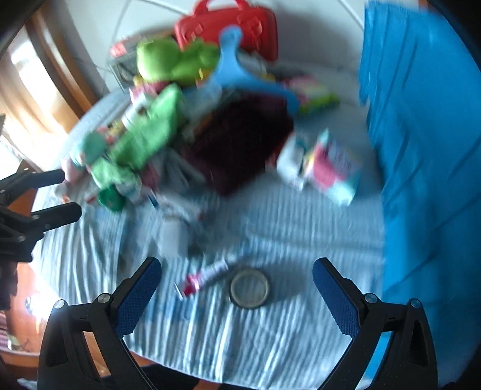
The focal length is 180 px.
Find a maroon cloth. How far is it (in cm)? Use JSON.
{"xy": [234, 146], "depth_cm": 23.8}
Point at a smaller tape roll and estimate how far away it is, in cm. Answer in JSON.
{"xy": [249, 289], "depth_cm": 22.0}
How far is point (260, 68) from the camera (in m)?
0.330
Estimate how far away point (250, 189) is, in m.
0.285
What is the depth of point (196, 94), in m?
0.279
